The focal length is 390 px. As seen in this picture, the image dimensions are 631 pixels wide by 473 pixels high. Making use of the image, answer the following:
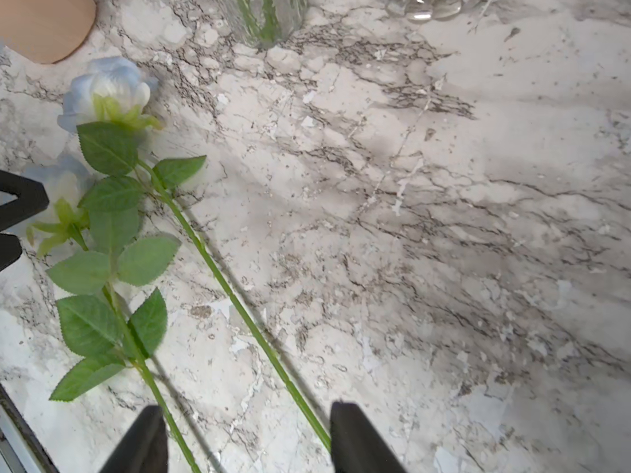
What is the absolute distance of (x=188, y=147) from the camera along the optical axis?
335 millimetres

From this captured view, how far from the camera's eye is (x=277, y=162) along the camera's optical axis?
1.040 feet

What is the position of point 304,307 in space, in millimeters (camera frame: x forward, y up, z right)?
(281, -46, -10)

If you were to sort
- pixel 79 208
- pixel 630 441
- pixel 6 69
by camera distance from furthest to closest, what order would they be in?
pixel 6 69 > pixel 79 208 > pixel 630 441

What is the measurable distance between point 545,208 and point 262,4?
9.76 inches

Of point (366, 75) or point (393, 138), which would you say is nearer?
point (393, 138)

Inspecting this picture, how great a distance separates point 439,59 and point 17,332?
0.42 m

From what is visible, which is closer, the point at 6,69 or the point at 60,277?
the point at 60,277

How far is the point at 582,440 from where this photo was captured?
242mm

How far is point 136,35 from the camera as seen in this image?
0.39m

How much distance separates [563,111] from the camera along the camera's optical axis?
296 millimetres

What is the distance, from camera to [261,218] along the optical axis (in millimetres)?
305

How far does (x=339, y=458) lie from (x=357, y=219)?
211 millimetres

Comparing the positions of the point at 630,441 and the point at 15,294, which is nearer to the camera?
the point at 630,441

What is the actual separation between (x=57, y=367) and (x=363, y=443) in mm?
312

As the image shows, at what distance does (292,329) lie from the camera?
27.7 centimetres

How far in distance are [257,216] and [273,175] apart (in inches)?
1.38

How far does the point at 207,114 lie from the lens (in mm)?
342

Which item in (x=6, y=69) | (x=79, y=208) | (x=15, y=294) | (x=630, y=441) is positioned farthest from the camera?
(x=6, y=69)

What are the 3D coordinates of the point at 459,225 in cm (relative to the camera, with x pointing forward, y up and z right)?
(28.3, 0.8, 9.3)

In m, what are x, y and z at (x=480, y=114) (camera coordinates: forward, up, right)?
(0.304, 0.084, 0.116)

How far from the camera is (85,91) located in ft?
0.95

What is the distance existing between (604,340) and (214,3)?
40.9cm
